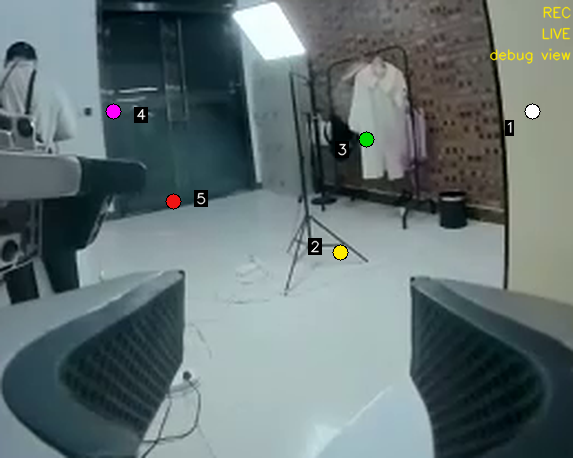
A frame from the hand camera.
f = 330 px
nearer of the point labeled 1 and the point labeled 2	the point labeled 1
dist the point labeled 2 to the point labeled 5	2.63 meters
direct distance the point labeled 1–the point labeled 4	4.10 meters
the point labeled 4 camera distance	3.56 meters
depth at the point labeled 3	2.77 meters
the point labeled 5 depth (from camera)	4.26 meters
